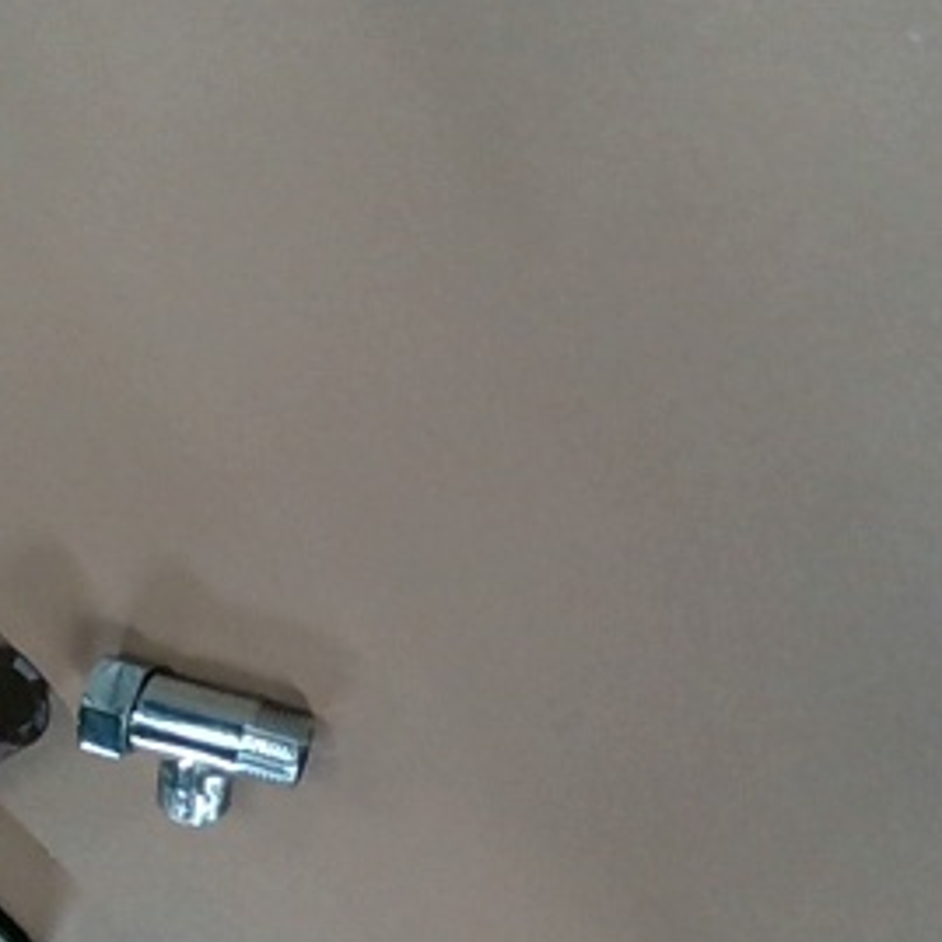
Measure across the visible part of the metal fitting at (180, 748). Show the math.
Physical size ≈ 5.8 cm
Endpoints: (77, 718), (295, 782)
Apparent size = √((295 - 77)² + (782 - 718)²) = 227 px
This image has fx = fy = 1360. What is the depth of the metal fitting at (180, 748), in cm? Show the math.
Depth = focal length · physical size / apparent size = 1360 · 5.8 / 227 = 34.7 cm
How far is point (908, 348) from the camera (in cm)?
27.0
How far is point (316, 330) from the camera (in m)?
0.299
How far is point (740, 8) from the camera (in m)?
0.246
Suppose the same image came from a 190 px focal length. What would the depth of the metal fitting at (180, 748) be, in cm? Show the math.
Depth = focal length · physical size / apparent size = 190 · 5.8 / 227 = 4.9 cm
